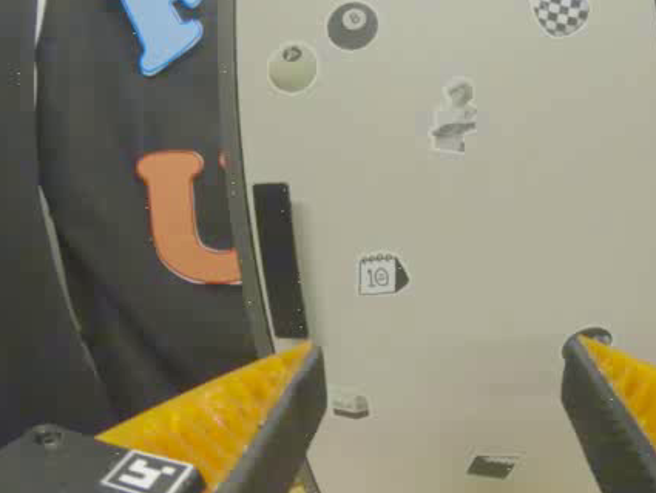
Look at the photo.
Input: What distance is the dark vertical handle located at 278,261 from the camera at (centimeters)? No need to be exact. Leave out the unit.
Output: 44
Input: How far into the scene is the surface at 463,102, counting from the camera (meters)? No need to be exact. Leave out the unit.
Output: 0.38
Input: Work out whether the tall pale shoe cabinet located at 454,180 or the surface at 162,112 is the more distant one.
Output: surface at 162,112
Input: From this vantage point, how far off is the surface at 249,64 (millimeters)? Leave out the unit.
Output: 425
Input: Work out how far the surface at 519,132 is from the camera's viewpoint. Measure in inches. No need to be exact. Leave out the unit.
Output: 15
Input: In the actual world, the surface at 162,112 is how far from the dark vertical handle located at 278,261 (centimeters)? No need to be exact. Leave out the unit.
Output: 79
